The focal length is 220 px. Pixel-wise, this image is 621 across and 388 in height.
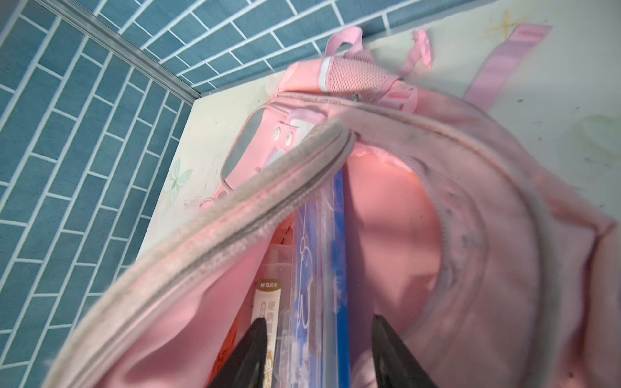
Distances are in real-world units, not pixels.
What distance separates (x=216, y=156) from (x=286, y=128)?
24.5 cm

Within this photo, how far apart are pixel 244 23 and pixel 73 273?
612 mm

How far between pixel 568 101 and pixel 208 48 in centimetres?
56.4

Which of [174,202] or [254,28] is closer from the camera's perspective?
[254,28]

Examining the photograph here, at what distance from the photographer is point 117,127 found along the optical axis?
1.714 feet

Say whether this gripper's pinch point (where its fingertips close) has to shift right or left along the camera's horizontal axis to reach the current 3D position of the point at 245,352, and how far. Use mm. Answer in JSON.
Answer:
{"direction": "left", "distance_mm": 22}

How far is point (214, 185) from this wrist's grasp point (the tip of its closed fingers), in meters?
0.397

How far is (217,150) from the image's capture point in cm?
46.0

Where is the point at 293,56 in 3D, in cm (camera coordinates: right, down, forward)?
(-4.3, -26.4, 42.1)

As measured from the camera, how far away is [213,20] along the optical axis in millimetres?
390

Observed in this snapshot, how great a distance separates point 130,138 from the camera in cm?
54.4

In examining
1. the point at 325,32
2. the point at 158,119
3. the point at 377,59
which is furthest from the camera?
the point at 158,119

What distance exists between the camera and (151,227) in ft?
1.721

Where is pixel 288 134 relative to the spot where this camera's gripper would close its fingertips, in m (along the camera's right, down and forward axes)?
(-0.033, -0.130, 0.177)

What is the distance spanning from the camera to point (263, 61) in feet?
1.491

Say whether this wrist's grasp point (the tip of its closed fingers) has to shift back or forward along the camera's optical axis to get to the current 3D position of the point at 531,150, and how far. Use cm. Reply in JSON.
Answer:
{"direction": "forward", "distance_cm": 8.9}

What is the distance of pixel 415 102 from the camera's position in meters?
0.219

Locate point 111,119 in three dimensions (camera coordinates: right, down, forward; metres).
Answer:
(-0.481, -0.184, 0.512)

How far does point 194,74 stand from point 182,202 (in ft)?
1.045

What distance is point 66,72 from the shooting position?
45.2cm

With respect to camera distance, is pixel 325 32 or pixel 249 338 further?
pixel 325 32

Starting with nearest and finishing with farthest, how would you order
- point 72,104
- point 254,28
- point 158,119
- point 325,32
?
point 325,32 < point 254,28 < point 72,104 < point 158,119

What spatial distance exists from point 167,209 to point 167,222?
3.1cm

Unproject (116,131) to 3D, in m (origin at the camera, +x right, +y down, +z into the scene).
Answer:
(-0.477, -0.160, 0.522)

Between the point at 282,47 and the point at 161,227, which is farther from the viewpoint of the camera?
the point at 161,227

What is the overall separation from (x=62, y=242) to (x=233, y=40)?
535mm

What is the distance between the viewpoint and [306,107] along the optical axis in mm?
261
